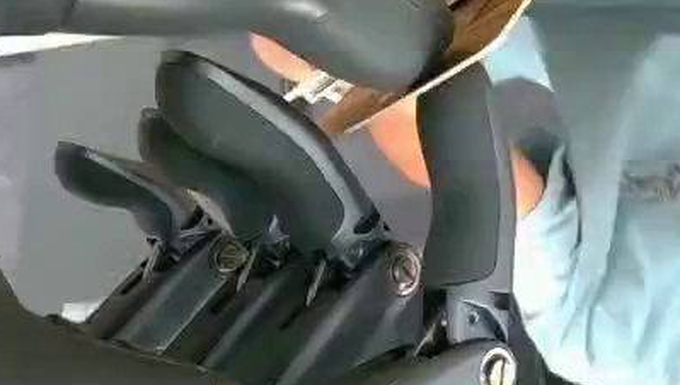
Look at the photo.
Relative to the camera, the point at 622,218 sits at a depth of 60 cm.
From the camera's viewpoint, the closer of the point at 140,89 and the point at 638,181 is the point at 638,181.
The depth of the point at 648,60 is 61 cm.
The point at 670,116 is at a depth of 60 cm.
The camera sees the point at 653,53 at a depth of 61 cm.
